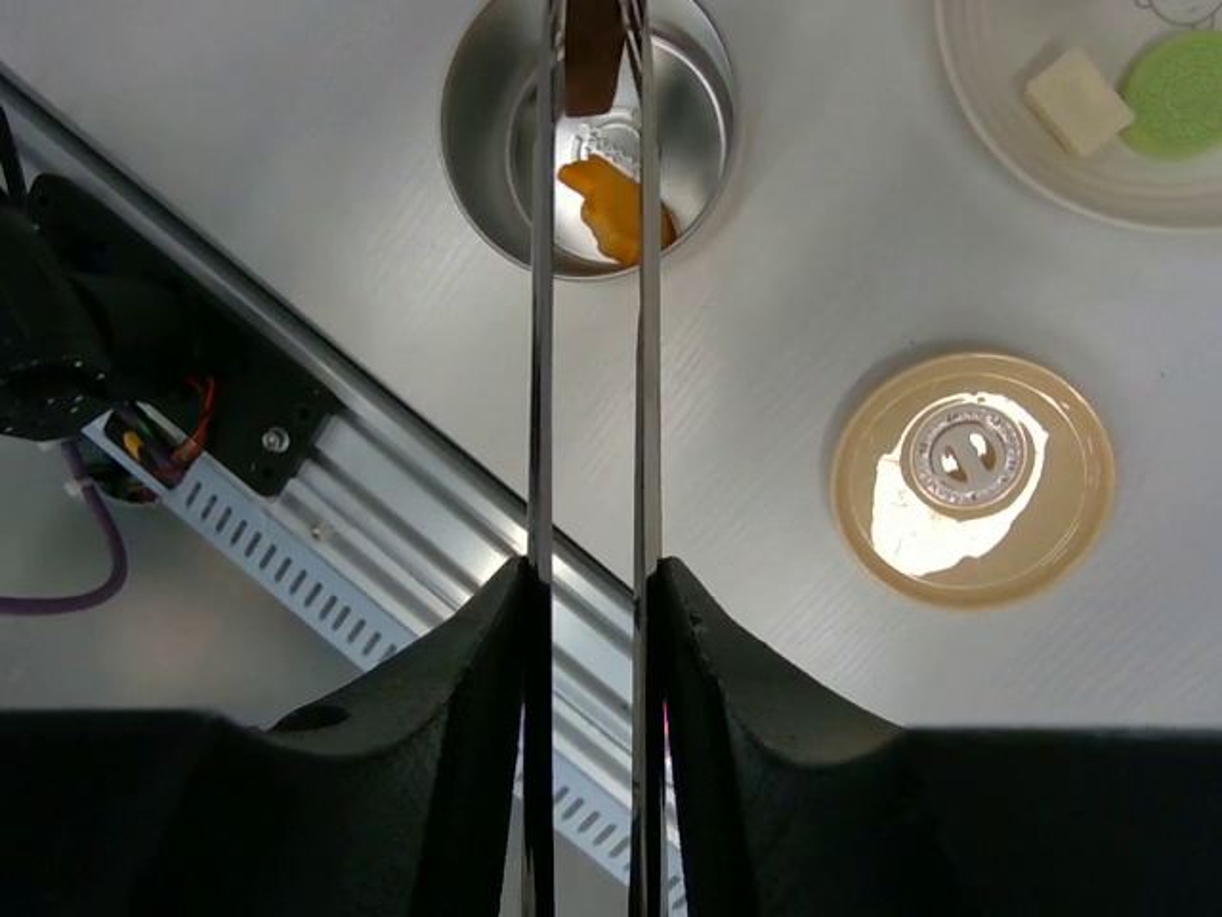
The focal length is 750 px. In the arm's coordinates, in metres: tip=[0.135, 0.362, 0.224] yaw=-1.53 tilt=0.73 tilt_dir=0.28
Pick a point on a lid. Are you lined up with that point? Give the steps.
Lid: pixel (974, 472)
Going straight down, the gripper lands at: (688, 436)
Error right in the image ≈ 0.126 m
Error up in the image ≈ -0.010 m
Image right, in the arm's axes = (cos(yaw), sin(yaw)) = (cos(-1.53), sin(-1.53)) = (0.041, -0.999)
Image up, in the arm's axes = (-sin(yaw), cos(yaw)) = (0.999, 0.041)
Move = error right × image right + error up × image up = 0.126 × (0.041, -0.999) + (-0.010) × (0.999, 0.041) = (-0.005, -0.126) m
New position = tip + move = (0.135, 0.362) + (-0.005, -0.126) = (0.130, 0.236) m
Distance to move = √((-0.005)² + (-0.126)²) = 0.126 m
Lined up (within 0.02 m)? 0.126 ≥ 0.02, so no
